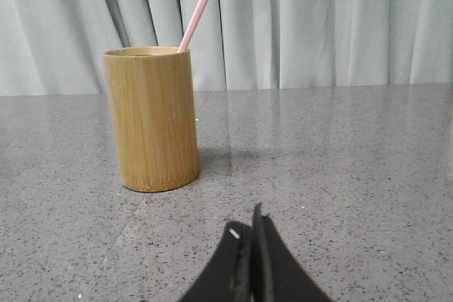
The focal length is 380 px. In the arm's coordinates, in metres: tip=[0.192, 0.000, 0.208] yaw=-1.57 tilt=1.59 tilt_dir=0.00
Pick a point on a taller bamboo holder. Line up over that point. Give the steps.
Taller bamboo holder: pixel (151, 118)
Spot straight below the gripper: below the picture
Offset right in the picture ≈ -0.089 m
Offset up in the picture ≈ 0.229 m
Picture right, in the arm's axes = (cos(yaw), sin(yaw)) = (cos(-1.57), sin(-1.57)) = (0.001, -1.000)
Picture up, in the arm's axes = (-sin(yaw), cos(yaw)) = (1.000, 0.001)
Move = offset right × picture right + offset up × picture up = -0.089 × (0.001, -1.000) + 0.229 × (1.000, 0.001) = (0.229, 0.089) m
Goal = tip + move = (0.192, 0.000) + (0.229, 0.089) = (0.421, 0.089) m
Length of the move = √(0.229² + 0.089²) = 0.246 m
Lined up before moving (within 0.02 m)? 0.246 ≥ 0.02, so no
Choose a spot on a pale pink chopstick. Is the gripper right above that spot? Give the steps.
Pale pink chopstick: pixel (198, 8)
Spot straight below the gripper: below the picture
Offset right in the picture ≈ -0.040 m
Offset up in the picture ≈ 0.271 m
Picture right, in the arm's axes = (cos(yaw), sin(yaw)) = (cos(-1.57), sin(-1.57)) = (0.001, -1.000)
Picture up, in the arm's axes = (-sin(yaw), cos(yaw)) = (1.000, 0.001)
Move = offset right × picture right + offset up × picture up = -0.040 × (0.001, -1.000) + 0.271 × (1.000, 0.001) = (0.271, 0.040) m
Goal = tip + move = (0.192, 0.000) + (0.271, 0.040) = (0.463, 0.040) m
Length of the move = √(0.271² + 0.040²) = 0.274 m
Lined up (within 0.02 m)? 0.274 ≥ 0.02, so no
